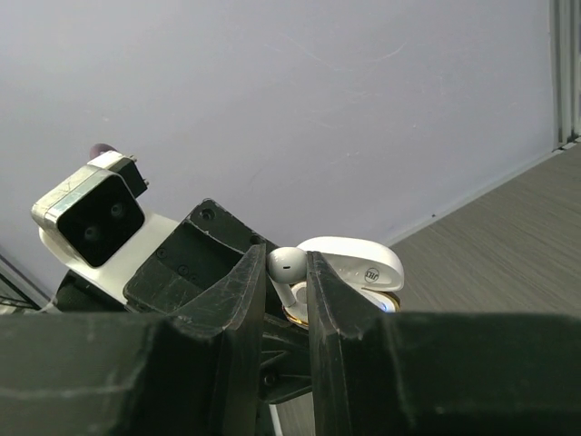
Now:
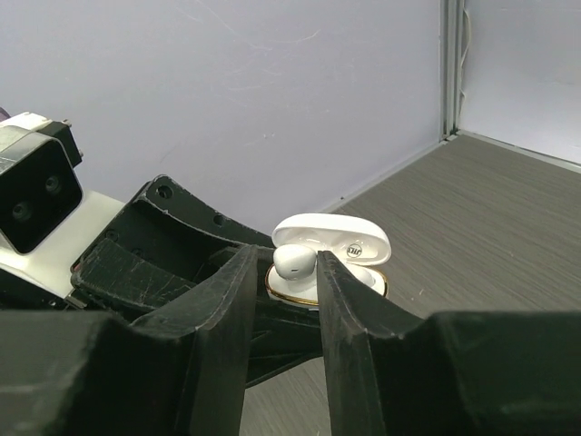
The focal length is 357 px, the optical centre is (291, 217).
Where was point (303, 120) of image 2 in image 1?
[388, 137]
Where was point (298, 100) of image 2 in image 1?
[382, 117]
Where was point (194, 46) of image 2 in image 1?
[279, 76]
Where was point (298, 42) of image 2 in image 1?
[380, 60]
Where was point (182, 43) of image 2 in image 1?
[269, 74]
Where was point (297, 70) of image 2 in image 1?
[380, 88]
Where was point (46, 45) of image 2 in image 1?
[159, 89]
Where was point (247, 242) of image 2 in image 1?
moved
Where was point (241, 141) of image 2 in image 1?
[325, 160]
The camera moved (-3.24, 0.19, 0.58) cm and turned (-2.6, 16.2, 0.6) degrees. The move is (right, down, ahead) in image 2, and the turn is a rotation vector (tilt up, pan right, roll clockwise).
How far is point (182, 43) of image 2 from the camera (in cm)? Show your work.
Same point in image 1: (269, 74)
Lens distortion: small
Without the rotation = (269, 74) rotated by (2.6, -16.2, -0.6) degrees = (160, 46)
Disparity in x = 160 - 182 = -22 px
Pixels from centre = 160 - 291 = -131 px
Depth = (focal length * move right - pixels from centre * move ahead) / disparity = (357 * (-3.24) - (-131) * 0.58) / (-22) = (-1156.68 - (-75.98)) / (-22) = -1080.7 / (-22) = 49.1 cm
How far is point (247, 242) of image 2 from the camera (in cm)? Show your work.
Same point in image 1: it moved, so can't triangulate
Estimated depth: about 18.3 cm
